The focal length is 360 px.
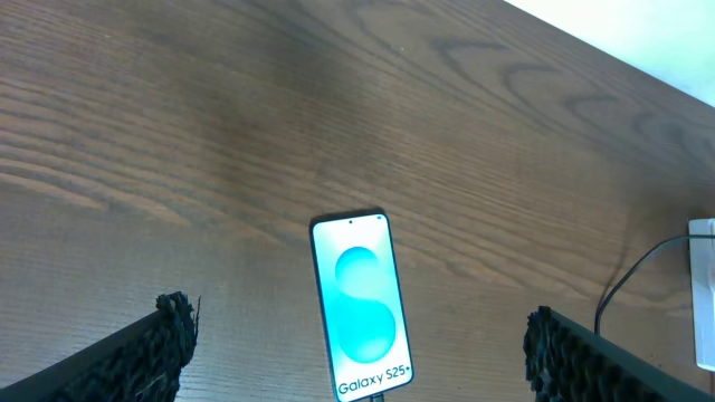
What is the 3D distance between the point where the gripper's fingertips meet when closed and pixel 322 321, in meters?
0.232

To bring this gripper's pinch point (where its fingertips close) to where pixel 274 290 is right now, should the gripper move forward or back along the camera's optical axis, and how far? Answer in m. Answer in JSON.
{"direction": "forward", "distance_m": 0.209}

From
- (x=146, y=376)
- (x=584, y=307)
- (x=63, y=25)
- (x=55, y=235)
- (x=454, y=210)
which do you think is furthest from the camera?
(x=584, y=307)

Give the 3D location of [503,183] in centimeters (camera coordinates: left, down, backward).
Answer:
(-16.2, -2.0, -41.1)

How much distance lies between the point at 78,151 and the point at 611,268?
0.573 meters

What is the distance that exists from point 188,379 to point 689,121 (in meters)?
0.759

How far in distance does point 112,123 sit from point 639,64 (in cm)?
67.2

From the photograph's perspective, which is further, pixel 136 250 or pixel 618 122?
pixel 618 122

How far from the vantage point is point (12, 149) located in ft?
0.837

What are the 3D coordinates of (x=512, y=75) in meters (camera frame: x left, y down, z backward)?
(-0.186, -0.155, -0.441)

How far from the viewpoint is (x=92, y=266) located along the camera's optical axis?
26.1 cm

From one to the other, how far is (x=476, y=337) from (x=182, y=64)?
1.234 feet

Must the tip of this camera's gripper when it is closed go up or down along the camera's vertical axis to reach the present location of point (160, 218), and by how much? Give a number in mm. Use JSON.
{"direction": "up", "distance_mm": 21}

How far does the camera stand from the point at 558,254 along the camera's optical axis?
42.5 cm

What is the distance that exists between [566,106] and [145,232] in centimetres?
49.6

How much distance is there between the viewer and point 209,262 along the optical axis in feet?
0.952

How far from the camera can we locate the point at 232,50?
1.057ft

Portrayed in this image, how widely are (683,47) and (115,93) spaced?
677mm

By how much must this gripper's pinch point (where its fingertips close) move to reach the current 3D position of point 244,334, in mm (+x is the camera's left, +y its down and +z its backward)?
(93, 73, -196)

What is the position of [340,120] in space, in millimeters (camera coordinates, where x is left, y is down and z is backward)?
(19, -79, -350)

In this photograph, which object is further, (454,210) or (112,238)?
(454,210)

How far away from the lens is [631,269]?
46.7 centimetres

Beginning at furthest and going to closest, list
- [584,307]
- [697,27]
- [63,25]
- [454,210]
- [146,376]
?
[697,27]
[584,307]
[454,210]
[63,25]
[146,376]

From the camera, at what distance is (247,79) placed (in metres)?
0.323

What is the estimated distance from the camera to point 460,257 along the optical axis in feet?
1.232

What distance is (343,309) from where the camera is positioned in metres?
0.315
